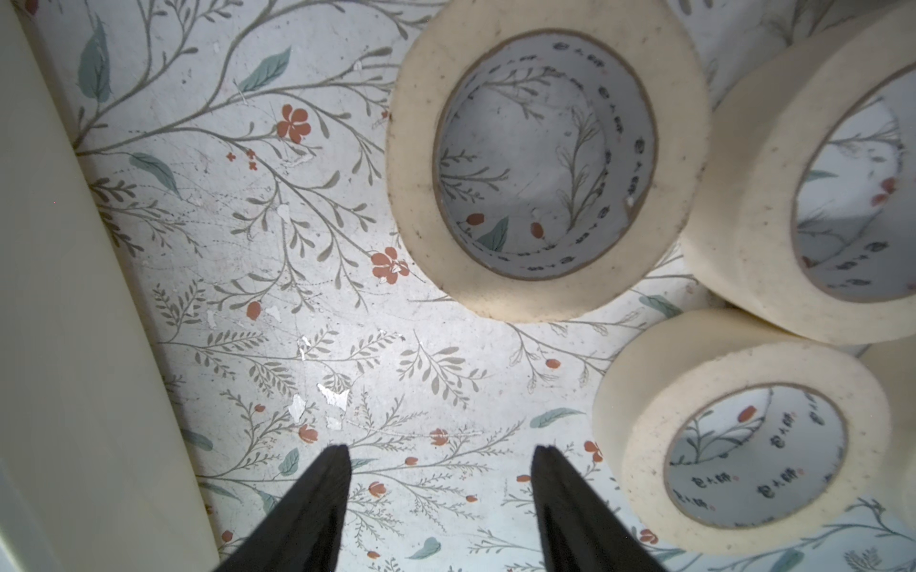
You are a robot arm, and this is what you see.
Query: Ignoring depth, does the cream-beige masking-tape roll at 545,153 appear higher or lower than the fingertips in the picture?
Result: higher
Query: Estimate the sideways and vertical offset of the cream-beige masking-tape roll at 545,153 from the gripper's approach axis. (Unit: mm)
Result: right: 46 mm; up: 70 mm
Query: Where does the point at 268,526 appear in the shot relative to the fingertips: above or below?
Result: below
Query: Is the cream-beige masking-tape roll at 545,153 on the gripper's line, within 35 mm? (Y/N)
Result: N
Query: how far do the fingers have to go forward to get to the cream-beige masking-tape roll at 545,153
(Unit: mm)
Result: 98 mm
